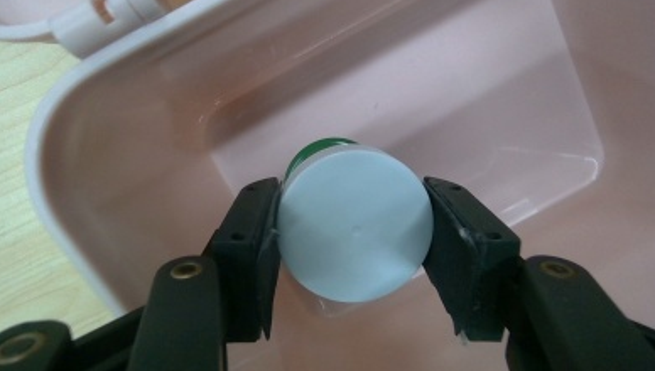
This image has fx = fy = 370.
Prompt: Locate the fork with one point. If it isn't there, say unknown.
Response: unknown

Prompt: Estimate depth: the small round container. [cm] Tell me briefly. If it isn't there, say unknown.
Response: About 9.2cm.

